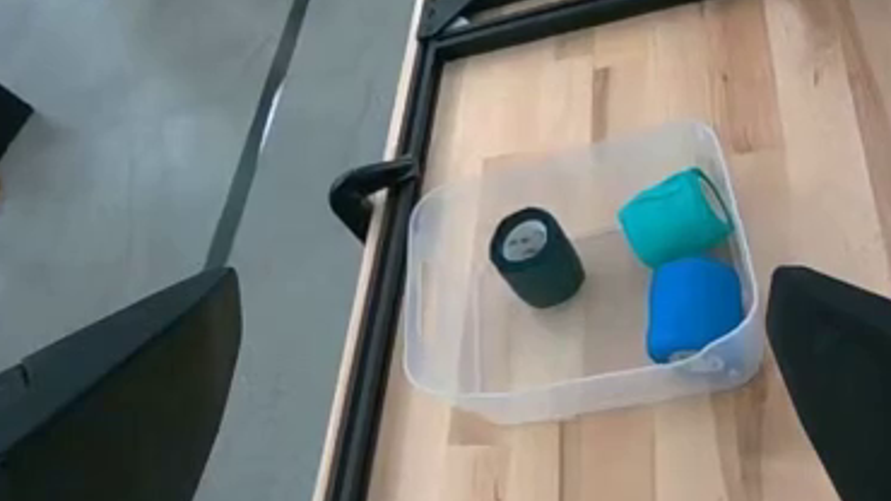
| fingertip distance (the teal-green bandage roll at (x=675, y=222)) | 36.7 cm |
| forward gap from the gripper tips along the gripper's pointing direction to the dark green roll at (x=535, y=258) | 32.4 cm |
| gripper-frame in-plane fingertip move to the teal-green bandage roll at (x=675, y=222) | right: 12.7 cm; down: 13.4 cm |
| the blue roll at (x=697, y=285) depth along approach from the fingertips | 28.5 cm |
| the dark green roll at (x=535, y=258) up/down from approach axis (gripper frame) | down: 16.1 cm |
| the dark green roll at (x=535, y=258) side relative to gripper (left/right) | right |
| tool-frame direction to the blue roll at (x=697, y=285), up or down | down |
